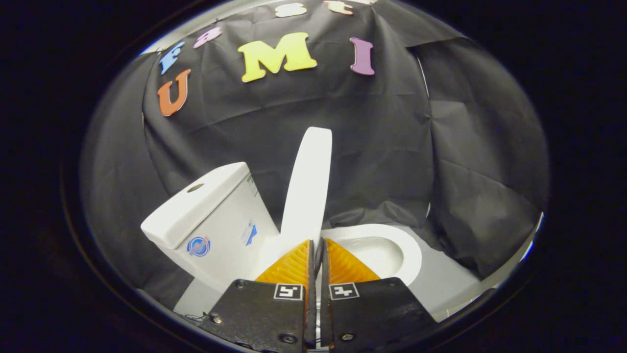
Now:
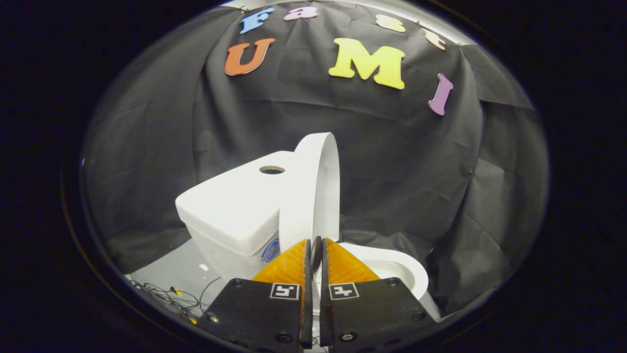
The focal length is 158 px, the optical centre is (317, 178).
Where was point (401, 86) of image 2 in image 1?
[314, 64]
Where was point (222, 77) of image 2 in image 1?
[162, 120]
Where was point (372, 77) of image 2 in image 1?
[283, 68]
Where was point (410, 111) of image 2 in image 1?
[335, 82]
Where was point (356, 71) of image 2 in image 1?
[266, 68]
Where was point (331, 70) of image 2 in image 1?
[244, 78]
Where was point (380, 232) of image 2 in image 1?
[366, 206]
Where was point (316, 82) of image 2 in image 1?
[237, 93]
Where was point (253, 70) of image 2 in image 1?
[183, 104]
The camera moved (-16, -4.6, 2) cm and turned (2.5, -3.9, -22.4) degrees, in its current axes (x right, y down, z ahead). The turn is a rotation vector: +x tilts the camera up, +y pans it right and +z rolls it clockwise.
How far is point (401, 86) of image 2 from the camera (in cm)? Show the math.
Same point in image 1: (314, 64)
Lens distortion: too large to triangulate
Estimated depth ≈ 60.9 cm
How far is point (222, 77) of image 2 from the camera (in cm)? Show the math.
Same point in image 1: (162, 120)
Lens distortion: too large to triangulate
Estimated depth ≈ 67.1 cm
